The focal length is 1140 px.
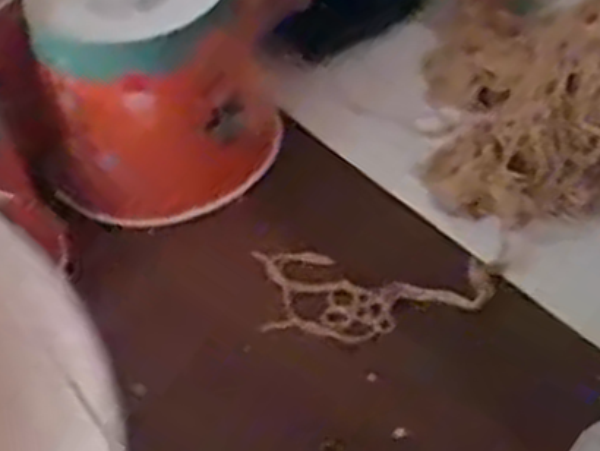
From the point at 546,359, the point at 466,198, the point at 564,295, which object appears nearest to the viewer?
the point at 546,359

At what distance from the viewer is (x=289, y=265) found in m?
0.747

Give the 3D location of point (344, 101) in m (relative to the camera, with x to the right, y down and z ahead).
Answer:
(0.035, -0.096, 0.891)

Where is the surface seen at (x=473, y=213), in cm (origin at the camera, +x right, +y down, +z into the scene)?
(11.7, -0.8, 76.8)

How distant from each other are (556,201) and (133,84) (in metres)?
0.286

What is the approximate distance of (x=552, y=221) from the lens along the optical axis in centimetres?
76.0

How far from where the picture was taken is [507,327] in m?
0.686

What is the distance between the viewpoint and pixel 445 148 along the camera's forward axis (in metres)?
0.803

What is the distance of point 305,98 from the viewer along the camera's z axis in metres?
0.896

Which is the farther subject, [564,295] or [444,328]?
[564,295]

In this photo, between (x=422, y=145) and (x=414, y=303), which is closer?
(x=414, y=303)

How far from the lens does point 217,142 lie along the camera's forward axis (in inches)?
30.06

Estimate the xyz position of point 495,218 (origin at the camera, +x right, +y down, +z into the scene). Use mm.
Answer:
(131, -4, 766)

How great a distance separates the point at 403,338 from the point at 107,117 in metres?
0.238

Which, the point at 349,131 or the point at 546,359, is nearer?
the point at 546,359

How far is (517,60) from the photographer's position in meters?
0.848

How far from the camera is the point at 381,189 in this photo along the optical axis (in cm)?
81.5

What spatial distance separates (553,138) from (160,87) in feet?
0.856

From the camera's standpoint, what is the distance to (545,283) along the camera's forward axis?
837 millimetres

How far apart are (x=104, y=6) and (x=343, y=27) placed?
27.9 centimetres

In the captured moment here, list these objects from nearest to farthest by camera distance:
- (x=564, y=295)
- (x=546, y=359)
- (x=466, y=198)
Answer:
1. (x=546, y=359)
2. (x=466, y=198)
3. (x=564, y=295)

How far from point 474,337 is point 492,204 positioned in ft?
0.374

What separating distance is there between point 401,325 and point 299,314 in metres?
0.067
